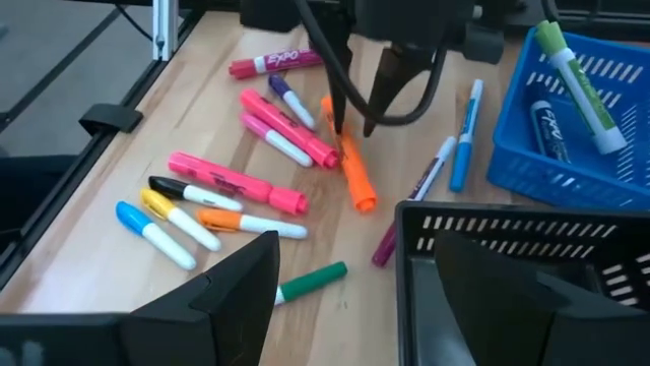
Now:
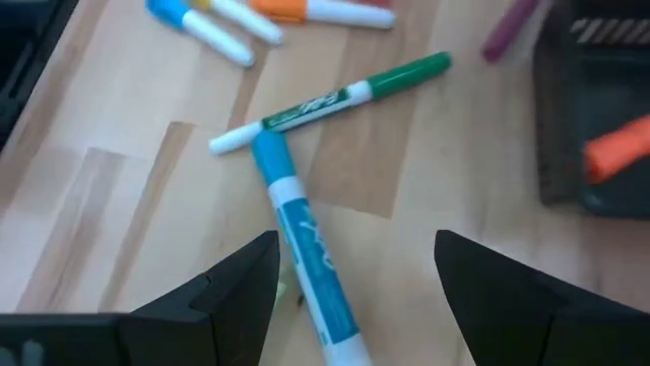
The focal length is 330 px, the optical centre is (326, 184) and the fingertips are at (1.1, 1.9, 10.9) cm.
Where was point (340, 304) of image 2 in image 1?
out of view
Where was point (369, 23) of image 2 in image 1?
[288, 235]
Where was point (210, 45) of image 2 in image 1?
[162, 251]
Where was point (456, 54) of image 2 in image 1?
[352, 262]
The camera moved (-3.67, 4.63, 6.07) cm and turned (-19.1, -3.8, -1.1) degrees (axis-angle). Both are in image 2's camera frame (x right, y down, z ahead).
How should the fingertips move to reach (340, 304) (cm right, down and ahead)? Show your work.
Same point in image 1: out of view, so can't triangulate
Depth by eye ≈ 14.2 cm
Right of the camera = (x − centre x) × depth / focal length = (340 − 326) × 14.2 / 330 = 0.6 cm
Down from the camera = (y − centre y) × depth / focal length = (304 − 184) × 14.2 / 330 = 5.2 cm
Offset = (right, down, depth) − fingertips = (0.6, 5.2, 14.2) − (1.1, 1.9, 10.9) = (-0.5, 3.3, 3.3) cm
Would closing now pinch that exact spot? no
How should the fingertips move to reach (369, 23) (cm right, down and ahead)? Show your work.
Same point in image 1: (288, 235)
Lens distortion: small
With the camera's turn undone = (288, 235) rotated by (19.1, 3.8, 1.1) degrees = (310, 123)
Parallax in y = 123 − 23 = 100 px
Pixels from centre = 123 − 184 = -61 px
Depth = (focal length × move down − pixels from centre × move ahead) / parallax = (330 × 4.63 − (-61) × 6.07) / 100 = (1527.9 − (-370.27)) / 100 = 1898.17 / 100 = 19.0 cm
Right of the camera = (x − centre x) × depth / focal length = (369 − 326) × 19.0 / 330 = 2.5 cm
Down from the camera = (y − centre y) × depth / focal length = (23 − 184) × 19.0 / 330 = -9.3 cm
Offset = (right, down, depth) − fingertips = (2.5, -9.3, 19.0) − (1.1, 1.9, 10.9) = (1.4, -11.2, 8.1) cm
Would closing now pinch that exact spot? no
